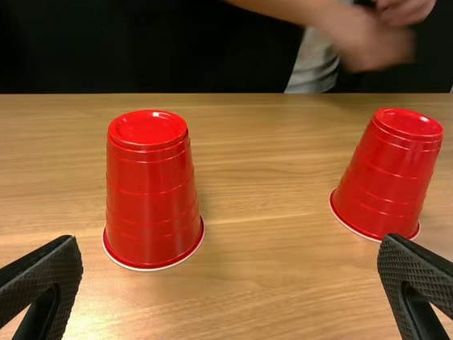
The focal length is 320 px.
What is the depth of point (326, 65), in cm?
68.0
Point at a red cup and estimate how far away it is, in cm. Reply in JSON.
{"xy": [377, 200], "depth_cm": 30.2}
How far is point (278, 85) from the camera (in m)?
0.69
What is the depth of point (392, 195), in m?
0.30
